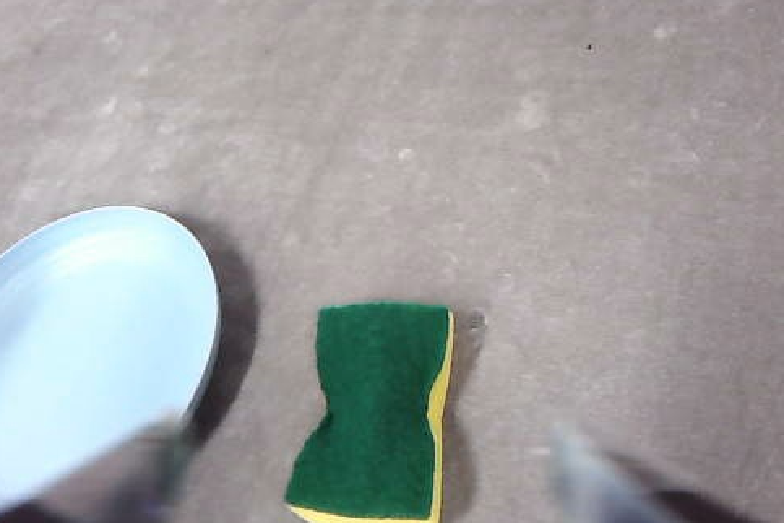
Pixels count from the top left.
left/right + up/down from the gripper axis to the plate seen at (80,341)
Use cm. left by 17.4 cm, down by 11.8 cm
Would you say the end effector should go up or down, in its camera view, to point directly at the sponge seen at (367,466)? down
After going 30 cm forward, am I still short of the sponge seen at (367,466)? no
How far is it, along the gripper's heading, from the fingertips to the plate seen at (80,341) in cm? 28.9 cm
